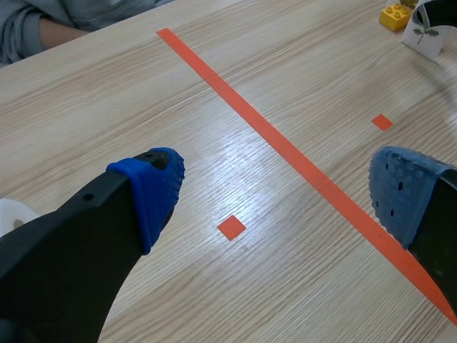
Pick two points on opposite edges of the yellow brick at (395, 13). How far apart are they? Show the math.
True size ~ 4.0 cm
Opposite edges: (388, 28), (400, 4)
Apparent size = sqrt((400 - 388)**2 + (28 - 4)**2) = 27 px
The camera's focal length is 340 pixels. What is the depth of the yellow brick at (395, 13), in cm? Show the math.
Distance from the camera = focal length * true size / apparent size = 340 * 4.0 / 27 = 50.4 cm
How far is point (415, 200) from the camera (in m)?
0.10
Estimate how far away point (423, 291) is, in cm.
28.4
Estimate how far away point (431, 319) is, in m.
0.27
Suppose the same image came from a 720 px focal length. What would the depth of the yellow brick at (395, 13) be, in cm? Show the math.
Distance from the camera = focal length * true size / apparent size = 720 * 4.0 / 27 = 106.7 cm
